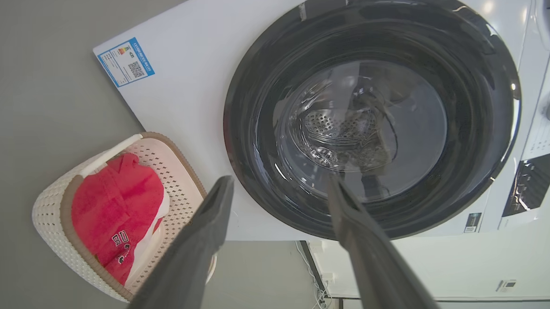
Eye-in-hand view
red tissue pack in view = false
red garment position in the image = 119,199
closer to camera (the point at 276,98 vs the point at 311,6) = point at 311,6
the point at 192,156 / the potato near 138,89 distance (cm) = can't see any potato
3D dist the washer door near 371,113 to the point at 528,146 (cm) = 27.2
